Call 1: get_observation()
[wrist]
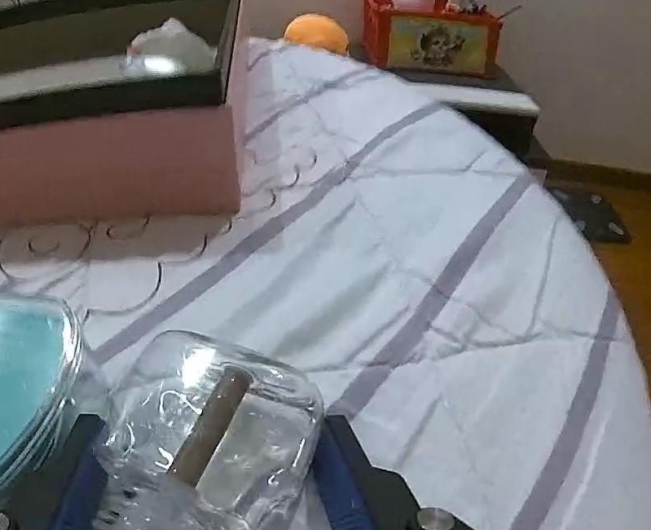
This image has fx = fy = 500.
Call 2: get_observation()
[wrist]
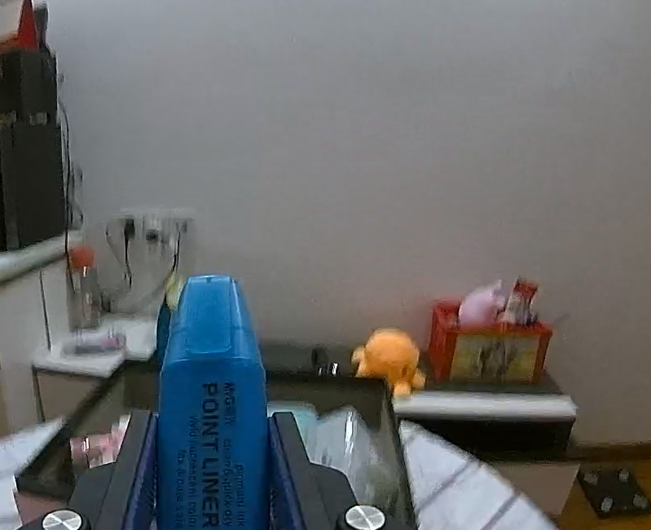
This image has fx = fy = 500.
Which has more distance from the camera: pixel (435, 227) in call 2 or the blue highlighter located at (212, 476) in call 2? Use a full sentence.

Of the blue highlighter located at (212, 476) in call 2 and pixel (435, 227) in call 2, the camera is farther from pixel (435, 227) in call 2.

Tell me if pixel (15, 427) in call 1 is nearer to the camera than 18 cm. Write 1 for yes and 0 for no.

1

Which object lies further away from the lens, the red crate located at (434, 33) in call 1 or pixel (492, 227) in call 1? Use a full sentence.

Measured from the camera, the farther of the red crate located at (434, 33) in call 1 and pixel (492, 227) in call 1 is the red crate located at (434, 33) in call 1.

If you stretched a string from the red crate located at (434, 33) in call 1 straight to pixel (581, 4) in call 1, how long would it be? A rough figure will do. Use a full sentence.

The distance of the red crate located at (434, 33) in call 1 from pixel (581, 4) in call 1 is about 60 cm.

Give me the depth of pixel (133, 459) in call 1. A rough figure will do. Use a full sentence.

Seen from the camera, pixel (133, 459) in call 1 lies at a depth of 10 cm.

